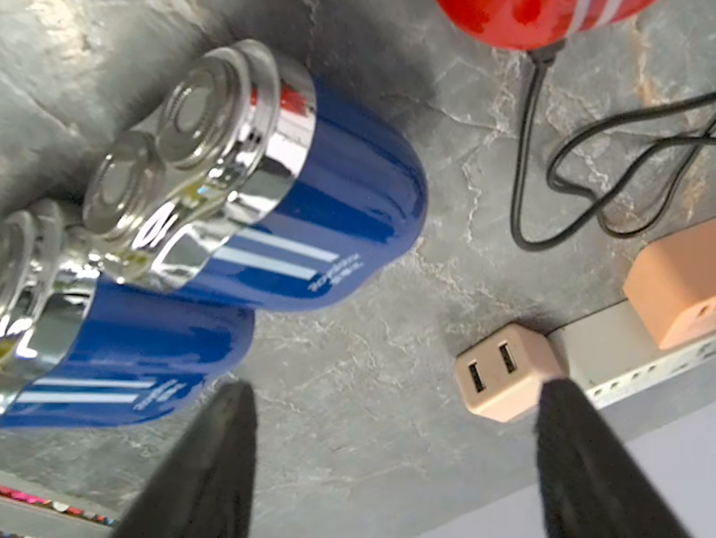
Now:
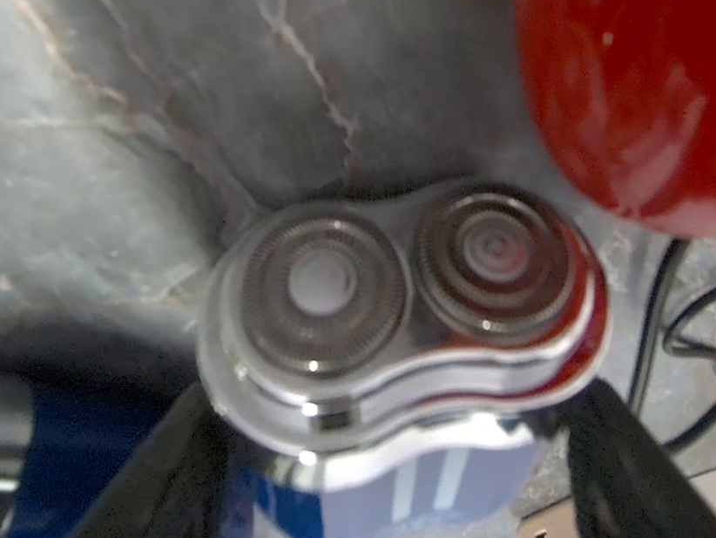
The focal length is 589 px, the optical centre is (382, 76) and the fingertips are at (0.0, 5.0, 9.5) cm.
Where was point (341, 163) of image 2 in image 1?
[308, 32]
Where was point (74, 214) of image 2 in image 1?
[126, 73]
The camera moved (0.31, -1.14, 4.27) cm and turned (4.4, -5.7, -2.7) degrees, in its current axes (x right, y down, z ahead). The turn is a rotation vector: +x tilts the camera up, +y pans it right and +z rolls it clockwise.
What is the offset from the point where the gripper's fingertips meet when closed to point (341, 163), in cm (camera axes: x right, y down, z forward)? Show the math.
Same point in image 1: (308, 32)
Lens distortion: small, but non-square pixels can throw off triangulation
Estimated depth ≈ 8.9 cm
Right of the camera = (x - centre x) × depth / focal length = (341 - 382) × 8.9 / 589 = -0.6 cm
Down from the camera = (y - centre y) × depth / focal length = (163 - 76) × 8.9 / 589 = 1.3 cm
Offset = (right, down, depth) - fingertips = (-0.6, 1.3, 8.9) - (0.0, 5.0, 9.5) = (-0.6, -3.7, -0.6) cm
If I closed now, would that point be between the fingertips? no
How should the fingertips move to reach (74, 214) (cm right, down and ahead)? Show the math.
Same point in image 1: (126, 73)
Lens distortion: small
Corrected for the turn = (126, 73) rotated by (-4.4, 5.7, 2.7) degrees = (192, 107)
Parallax in x = 192 - 74 = 118 px
Pixels from centre = 192 - 382 = -190 px
Depth = (focal length × move right - pixels from centre × move ahead) / parallax = (589 × 0.31 - (-190) × 4.27) / 118 = (182.59 - (-811.3)) / 118 = 993.89 / 118 = 8.4 cm
Right of the camera ≈ -4.4 cm
Down from the camera ≈ 1.8 cm
Offset = (right, down, depth) - fingertips = (-4.4, 1.8, 8.4) - (0.0, 5.0, 9.5) = (-4.4, -3.2, -1.1) cm
If I closed now, would that point be between the fingertips? no
